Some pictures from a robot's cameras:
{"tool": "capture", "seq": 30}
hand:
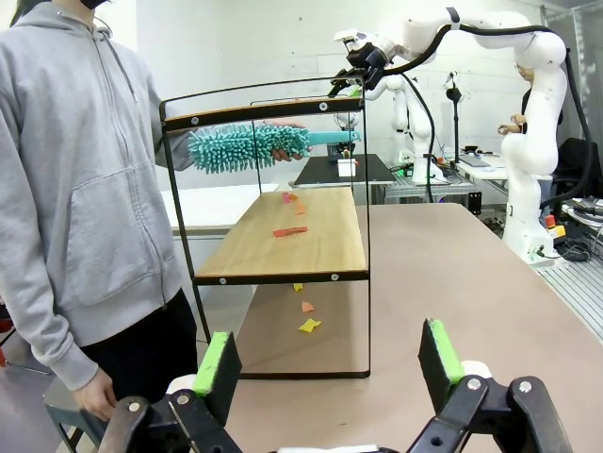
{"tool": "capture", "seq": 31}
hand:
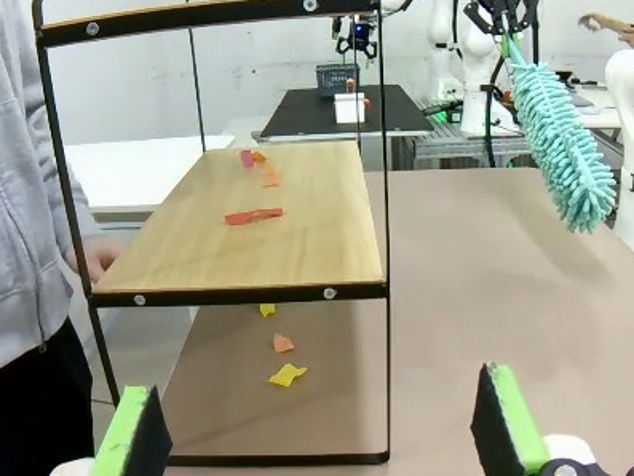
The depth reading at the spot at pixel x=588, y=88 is 272.7cm.
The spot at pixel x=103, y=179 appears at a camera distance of 123.0cm.
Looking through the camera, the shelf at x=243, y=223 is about 46.9cm away.
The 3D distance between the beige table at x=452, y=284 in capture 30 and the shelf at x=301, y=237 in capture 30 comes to 33.6cm.
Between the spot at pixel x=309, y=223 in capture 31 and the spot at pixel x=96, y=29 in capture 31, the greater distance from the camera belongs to the spot at pixel x=309, y=223 in capture 31.
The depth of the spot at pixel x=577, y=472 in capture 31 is 9.3cm.
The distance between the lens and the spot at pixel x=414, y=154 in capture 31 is 210.5cm.
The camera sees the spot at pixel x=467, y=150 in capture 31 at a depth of 208.5cm.
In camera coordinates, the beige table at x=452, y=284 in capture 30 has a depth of 60.8cm.
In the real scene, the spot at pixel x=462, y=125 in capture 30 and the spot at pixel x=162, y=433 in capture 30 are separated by 393.6cm, point to point.
